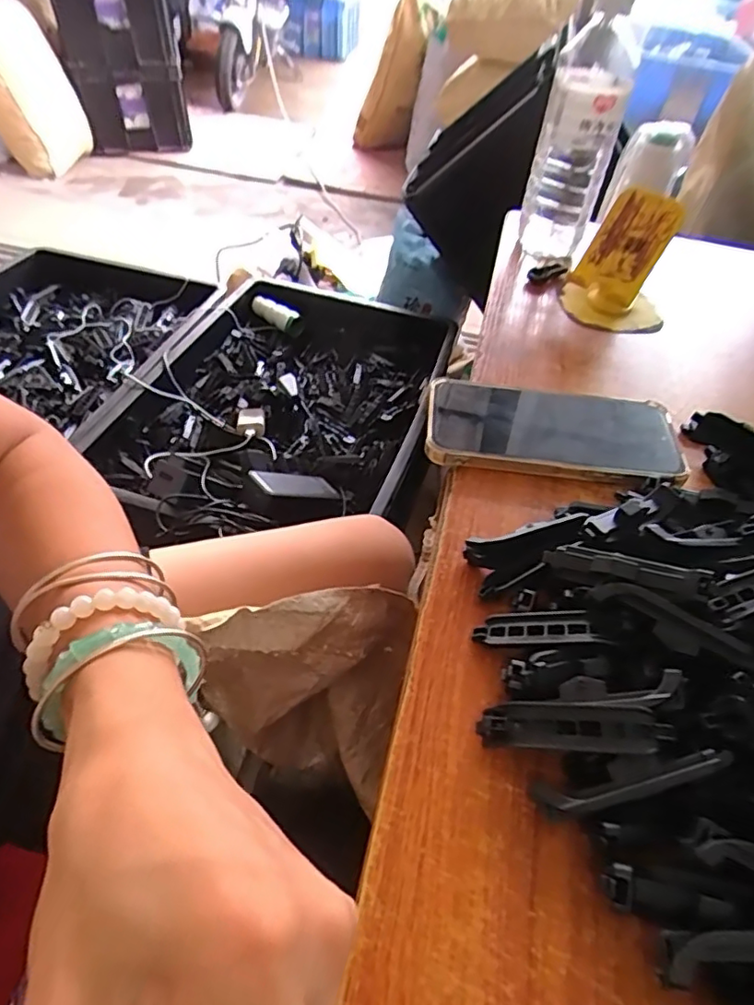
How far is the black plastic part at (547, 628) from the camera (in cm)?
28.5
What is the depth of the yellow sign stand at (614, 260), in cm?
51.3
